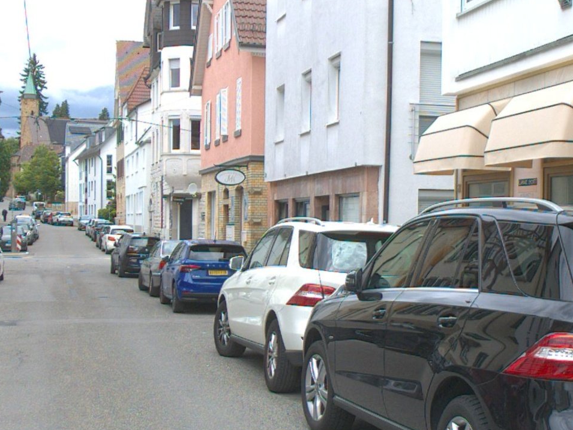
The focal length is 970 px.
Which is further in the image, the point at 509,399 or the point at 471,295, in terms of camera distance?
the point at 471,295

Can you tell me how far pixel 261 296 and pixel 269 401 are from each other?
1.67 m

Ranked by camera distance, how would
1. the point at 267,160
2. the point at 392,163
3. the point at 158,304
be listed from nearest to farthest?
the point at 392,163 < the point at 158,304 < the point at 267,160

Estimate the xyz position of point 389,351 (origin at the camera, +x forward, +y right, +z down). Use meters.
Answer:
(6.33, 0.67, 0.85)

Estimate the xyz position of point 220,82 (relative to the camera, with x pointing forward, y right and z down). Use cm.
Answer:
(3724, -253, -482)

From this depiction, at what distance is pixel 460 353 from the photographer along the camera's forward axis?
209 inches

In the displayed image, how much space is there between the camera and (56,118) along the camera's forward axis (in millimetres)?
45007

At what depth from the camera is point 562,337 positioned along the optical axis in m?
4.49

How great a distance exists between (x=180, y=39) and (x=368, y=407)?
46.9 metres

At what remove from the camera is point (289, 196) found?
2619 centimetres

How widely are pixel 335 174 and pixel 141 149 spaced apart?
52103mm

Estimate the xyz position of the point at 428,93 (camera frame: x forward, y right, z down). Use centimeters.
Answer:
(2009, 294, -238)

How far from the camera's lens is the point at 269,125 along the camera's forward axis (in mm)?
28043

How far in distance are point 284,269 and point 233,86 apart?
2481cm

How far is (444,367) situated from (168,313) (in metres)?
14.4

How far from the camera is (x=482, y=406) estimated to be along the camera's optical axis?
16.4 ft

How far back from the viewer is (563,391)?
14.5 ft

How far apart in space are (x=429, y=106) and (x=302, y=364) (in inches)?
454

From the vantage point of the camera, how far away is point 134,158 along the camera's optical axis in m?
79.5

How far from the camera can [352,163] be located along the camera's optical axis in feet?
66.7

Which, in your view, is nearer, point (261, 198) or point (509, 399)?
point (509, 399)

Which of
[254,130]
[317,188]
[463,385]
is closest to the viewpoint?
[463,385]

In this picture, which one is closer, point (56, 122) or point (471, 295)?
point (471, 295)
